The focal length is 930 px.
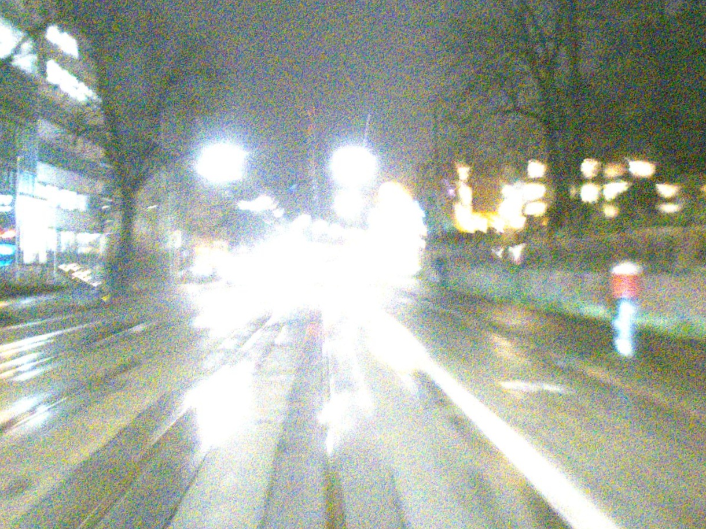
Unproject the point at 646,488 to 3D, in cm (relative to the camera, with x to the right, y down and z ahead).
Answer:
(205, 149, 654)

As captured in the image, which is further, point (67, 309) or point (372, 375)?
point (67, 309)

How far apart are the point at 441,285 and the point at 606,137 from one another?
62.2 feet

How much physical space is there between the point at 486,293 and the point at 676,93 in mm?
10983

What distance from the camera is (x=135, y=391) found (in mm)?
10931

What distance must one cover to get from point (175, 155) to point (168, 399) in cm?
3312

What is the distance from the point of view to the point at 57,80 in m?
44.2

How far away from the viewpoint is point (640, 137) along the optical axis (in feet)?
95.8

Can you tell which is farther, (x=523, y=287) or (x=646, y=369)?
(x=523, y=287)

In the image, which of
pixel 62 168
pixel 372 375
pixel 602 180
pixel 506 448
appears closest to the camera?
pixel 506 448

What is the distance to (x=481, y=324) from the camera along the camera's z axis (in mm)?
23961

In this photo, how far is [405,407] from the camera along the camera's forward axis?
32.2 feet

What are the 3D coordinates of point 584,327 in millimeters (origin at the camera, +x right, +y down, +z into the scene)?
(4843, 1256, 19630)

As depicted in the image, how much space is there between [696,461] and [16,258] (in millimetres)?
49711

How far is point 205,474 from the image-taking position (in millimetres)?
6756

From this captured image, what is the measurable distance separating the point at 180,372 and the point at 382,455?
5888 mm

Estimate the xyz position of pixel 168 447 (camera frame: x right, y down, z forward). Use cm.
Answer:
(-151, 143, 764)

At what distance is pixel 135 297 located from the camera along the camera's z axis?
4201 cm

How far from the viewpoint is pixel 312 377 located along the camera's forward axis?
1182cm

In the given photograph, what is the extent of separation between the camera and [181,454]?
7293 mm

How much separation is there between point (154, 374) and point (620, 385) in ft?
20.3

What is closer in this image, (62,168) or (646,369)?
(646,369)

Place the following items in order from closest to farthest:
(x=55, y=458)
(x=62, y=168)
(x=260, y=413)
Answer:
(x=55, y=458)
(x=260, y=413)
(x=62, y=168)
